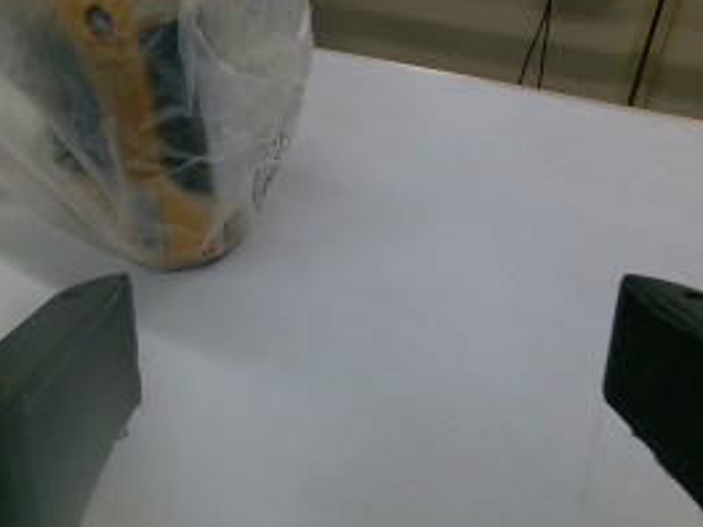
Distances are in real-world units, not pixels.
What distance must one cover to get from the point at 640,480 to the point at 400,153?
248mm

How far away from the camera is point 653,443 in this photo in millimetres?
91

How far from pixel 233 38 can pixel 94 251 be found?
12.9 cm

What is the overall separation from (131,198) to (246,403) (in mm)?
104

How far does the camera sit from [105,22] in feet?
0.671

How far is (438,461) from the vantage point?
189mm

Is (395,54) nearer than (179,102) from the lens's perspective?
No

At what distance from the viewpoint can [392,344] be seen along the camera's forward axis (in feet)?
0.771

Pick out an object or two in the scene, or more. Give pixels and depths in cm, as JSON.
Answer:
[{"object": "bag", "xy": [110, 94], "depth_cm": 21.9}]

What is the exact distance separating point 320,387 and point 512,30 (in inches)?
58.16

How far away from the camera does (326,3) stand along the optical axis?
5.598 ft

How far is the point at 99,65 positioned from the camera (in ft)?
0.702

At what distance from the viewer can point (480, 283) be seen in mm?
270

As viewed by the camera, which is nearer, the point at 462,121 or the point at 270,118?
the point at 270,118

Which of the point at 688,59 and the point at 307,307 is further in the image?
the point at 688,59

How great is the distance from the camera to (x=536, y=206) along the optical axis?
32.7cm

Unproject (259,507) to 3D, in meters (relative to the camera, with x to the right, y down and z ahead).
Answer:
(-0.028, 0.074, 0.174)

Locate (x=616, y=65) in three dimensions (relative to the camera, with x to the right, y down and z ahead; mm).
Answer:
(633, -476, 1423)
